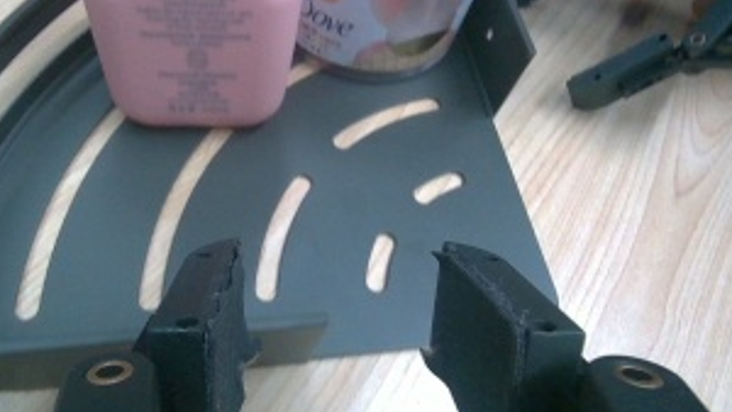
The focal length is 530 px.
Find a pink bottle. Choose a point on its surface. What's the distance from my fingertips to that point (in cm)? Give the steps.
Where the fingertips would meet: pixel (338, 303), depth ≈ 11.4 cm
Pink bottle: pixel (193, 32), depth ≈ 16.8 cm
Forward = object depth − fingertip depth = 16.8 − 11.4 = 5.4 cm
Right of the fingertips ≈ -4.1 cm
Down from the fingertips ≈ -8.3 cm
Distance = √(forward² + right² + down²) = √(5.4² + (-4.1)² + (-8.3)²) = 10.7 cm
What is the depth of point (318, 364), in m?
0.18
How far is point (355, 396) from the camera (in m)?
0.18
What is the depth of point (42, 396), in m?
0.17
